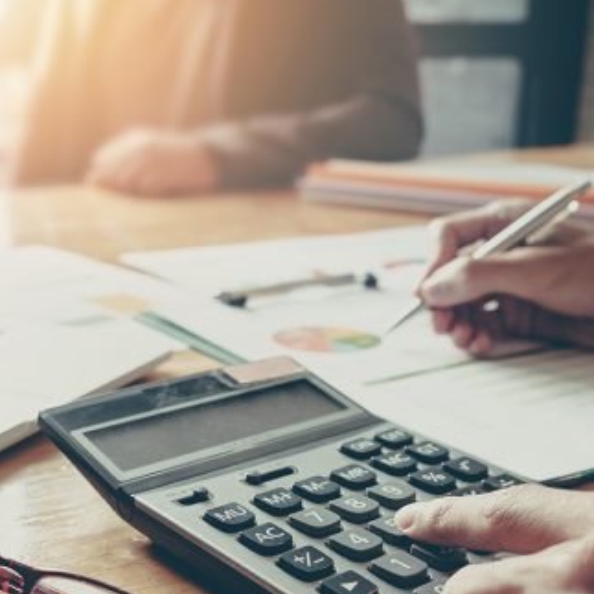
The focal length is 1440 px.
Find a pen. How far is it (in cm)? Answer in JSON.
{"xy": [514, 234], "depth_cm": 73.3}
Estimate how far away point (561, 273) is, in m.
0.71
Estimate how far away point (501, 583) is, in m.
0.43
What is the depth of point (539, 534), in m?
0.44
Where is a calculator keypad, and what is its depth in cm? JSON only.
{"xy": [341, 534], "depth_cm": 47.7}
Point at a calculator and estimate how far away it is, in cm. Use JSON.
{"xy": [282, 495], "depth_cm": 49.9}
